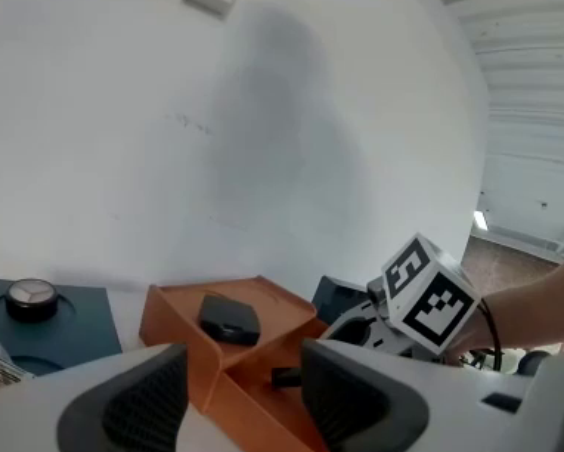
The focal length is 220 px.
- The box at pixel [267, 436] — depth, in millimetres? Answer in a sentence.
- The range from the camera to the box at pixel [267, 436] is 143 millimetres.
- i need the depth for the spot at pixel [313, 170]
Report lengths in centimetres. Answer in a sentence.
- The depth of the spot at pixel [313, 170] is 50.7 centimetres.
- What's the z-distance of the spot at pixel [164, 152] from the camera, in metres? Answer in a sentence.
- The distance from the camera to the spot at pixel [164, 152] is 0.326 metres.
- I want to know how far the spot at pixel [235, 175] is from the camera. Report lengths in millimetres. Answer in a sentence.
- From the viewpoint of this photo, the spot at pixel [235, 175] is 405 millimetres away.
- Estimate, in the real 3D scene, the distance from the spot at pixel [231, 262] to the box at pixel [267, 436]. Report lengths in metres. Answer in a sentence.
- Measured in 3D, the distance from the spot at pixel [231, 262] to the box at pixel [267, 436] is 0.326 metres.
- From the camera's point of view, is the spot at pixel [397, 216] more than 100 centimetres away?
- No
